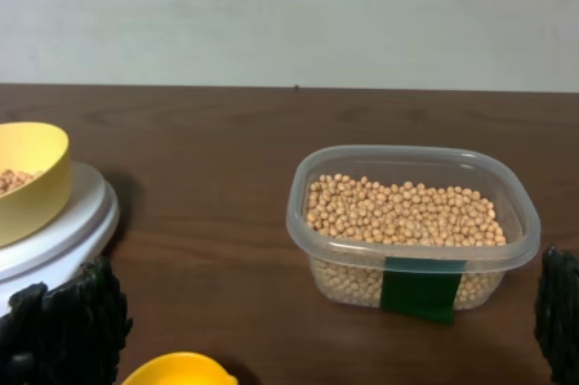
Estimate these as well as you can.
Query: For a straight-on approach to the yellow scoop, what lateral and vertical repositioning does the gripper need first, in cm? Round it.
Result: Just 8 centimeters to the left and 12 centimeters down.
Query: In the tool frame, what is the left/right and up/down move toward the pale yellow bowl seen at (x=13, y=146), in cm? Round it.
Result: In the gripper's own frame, pointing the fingers straight at the pale yellow bowl seen at (x=13, y=146) calls for a shift of 25 centimeters to the left and 7 centimeters down.
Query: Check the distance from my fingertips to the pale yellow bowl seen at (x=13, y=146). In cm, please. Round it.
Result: roughly 35 centimeters
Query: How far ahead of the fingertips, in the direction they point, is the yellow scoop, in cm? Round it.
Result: Estimated 8 centimeters.
